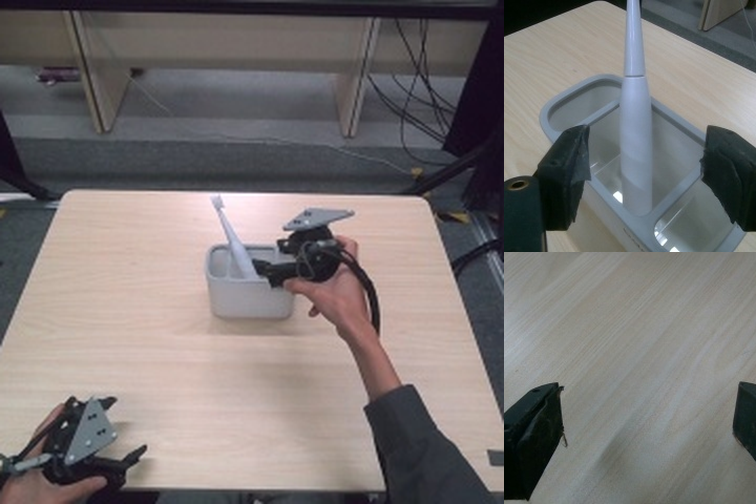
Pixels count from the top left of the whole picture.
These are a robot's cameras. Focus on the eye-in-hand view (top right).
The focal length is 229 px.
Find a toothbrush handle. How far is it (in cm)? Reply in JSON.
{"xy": [636, 130], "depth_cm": 15.9}
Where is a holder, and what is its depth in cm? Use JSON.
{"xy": [561, 112], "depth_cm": 17.8}
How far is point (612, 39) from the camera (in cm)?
42.3
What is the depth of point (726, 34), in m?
1.495
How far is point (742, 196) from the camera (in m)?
0.073
